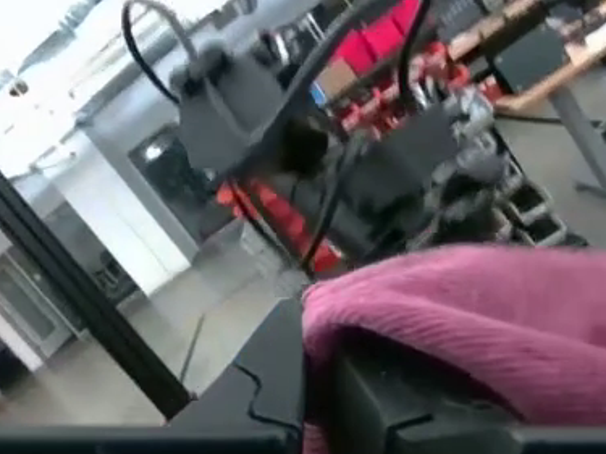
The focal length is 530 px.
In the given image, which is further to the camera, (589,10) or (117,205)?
(117,205)

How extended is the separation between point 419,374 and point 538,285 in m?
0.030

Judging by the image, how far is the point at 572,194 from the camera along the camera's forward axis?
3.055m

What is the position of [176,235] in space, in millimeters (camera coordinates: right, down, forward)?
(-1351, 87, 5481)

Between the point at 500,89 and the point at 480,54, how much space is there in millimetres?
189

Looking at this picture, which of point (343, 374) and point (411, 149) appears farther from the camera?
point (411, 149)

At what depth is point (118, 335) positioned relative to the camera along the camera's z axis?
645 millimetres

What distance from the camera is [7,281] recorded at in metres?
5.026

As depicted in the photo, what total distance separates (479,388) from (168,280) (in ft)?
18.916

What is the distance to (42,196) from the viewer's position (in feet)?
16.946

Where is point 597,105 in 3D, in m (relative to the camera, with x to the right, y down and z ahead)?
(1.969, -0.817, 3.716)

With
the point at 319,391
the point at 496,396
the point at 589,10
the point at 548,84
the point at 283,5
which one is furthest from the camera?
the point at 283,5

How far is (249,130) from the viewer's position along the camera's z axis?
0.943 feet

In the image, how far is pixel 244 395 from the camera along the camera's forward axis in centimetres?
6.5

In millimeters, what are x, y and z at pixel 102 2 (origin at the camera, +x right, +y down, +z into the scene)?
(-1719, -1924, 4335)

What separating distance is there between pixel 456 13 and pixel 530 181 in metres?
3.515

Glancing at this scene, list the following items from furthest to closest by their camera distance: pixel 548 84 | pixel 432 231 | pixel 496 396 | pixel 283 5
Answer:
pixel 283 5, pixel 548 84, pixel 432 231, pixel 496 396

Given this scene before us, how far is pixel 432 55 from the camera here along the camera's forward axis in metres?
2.328

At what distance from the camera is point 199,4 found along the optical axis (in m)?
4.562

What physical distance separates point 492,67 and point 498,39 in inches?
4.51

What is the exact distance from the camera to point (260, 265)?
3.170 m

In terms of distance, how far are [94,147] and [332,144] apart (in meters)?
5.458
